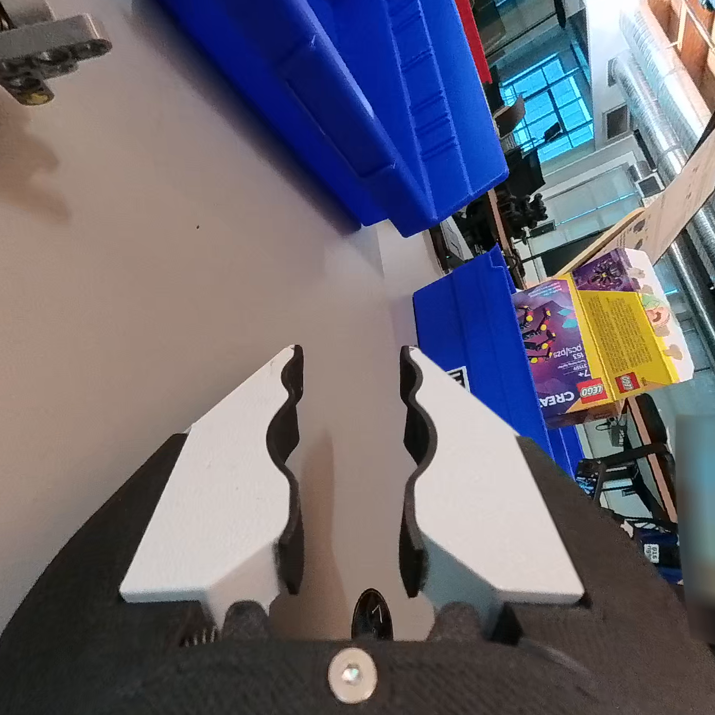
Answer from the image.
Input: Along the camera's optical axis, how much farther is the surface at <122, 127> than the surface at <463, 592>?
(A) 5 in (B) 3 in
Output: (B) 3 in
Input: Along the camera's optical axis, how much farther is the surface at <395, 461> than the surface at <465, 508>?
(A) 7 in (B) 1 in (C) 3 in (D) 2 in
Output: (A) 7 in
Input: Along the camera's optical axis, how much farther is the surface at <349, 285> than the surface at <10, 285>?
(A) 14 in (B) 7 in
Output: (B) 7 in
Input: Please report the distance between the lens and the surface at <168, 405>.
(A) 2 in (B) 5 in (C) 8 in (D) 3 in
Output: (B) 5 in
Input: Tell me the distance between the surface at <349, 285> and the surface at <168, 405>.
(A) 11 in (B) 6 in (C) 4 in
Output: (B) 6 in
